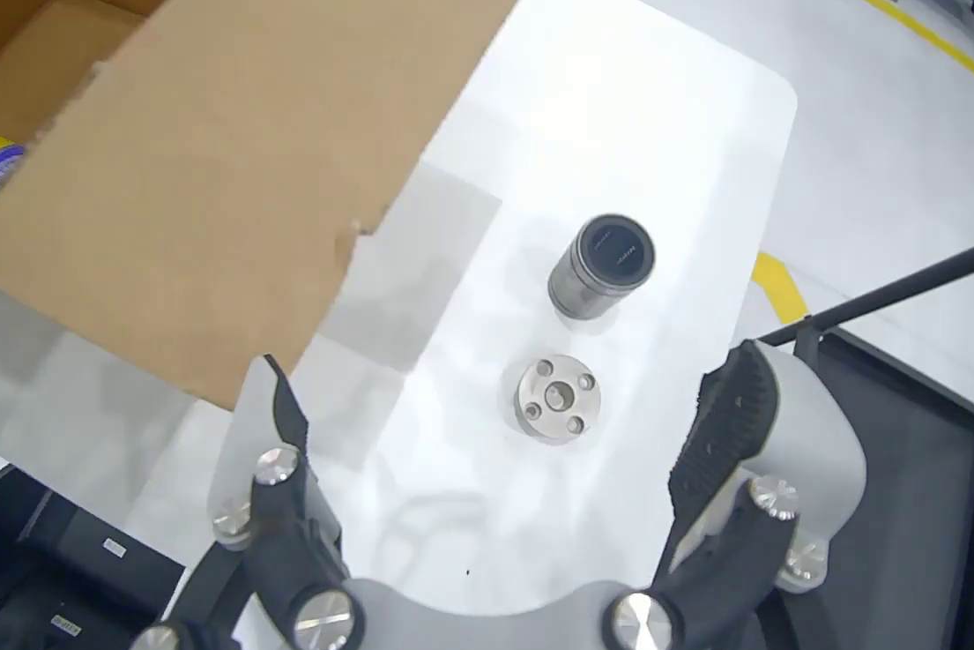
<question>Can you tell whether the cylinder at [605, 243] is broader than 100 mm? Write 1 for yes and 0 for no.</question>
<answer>0</answer>
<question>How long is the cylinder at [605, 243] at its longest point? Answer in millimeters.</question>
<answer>I'd guess 80 mm.</answer>
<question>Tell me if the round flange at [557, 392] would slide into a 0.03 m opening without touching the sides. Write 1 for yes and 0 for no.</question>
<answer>0</answer>
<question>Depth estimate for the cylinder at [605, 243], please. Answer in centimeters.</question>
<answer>27.7 cm.</answer>
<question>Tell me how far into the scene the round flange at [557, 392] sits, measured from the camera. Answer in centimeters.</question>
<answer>29.1 cm from the camera.</answer>
